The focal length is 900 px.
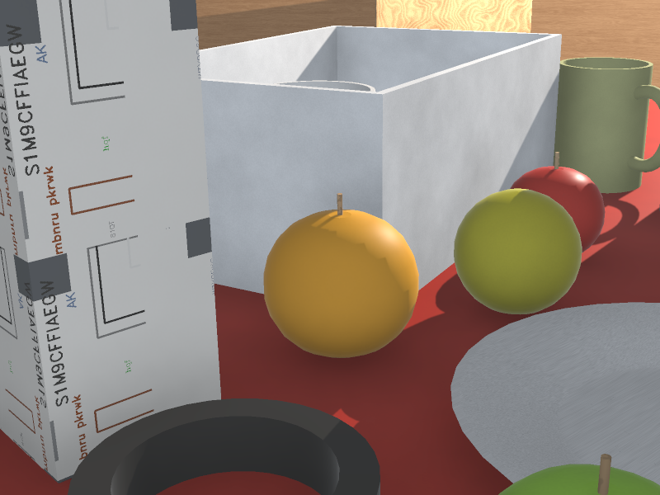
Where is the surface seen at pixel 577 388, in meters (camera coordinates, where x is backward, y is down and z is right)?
(-0.394, 0.062, 0.109)

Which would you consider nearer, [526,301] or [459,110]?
[526,301]

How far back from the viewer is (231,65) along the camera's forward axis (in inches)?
25.67

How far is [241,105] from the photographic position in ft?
1.591

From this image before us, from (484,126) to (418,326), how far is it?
0.535ft

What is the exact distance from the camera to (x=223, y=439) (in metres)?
0.340

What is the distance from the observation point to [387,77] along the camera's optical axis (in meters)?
0.763

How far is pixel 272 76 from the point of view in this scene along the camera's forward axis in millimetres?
700

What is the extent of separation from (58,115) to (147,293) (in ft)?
0.255

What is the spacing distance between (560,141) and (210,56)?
0.284 metres

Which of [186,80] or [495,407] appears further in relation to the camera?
[495,407]

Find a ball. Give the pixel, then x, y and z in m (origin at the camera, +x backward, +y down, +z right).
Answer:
(517, 252), at (-0.445, 0.002, 0.093)

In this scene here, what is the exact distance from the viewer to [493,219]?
1.488ft

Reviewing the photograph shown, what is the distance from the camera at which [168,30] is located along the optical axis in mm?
324

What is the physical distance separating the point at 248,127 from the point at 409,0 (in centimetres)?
227.9

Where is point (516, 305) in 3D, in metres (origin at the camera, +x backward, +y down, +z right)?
(-0.459, 0.030, 0.095)

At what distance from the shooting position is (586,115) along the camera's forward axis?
688 mm

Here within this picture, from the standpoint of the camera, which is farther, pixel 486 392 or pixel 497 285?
pixel 497 285
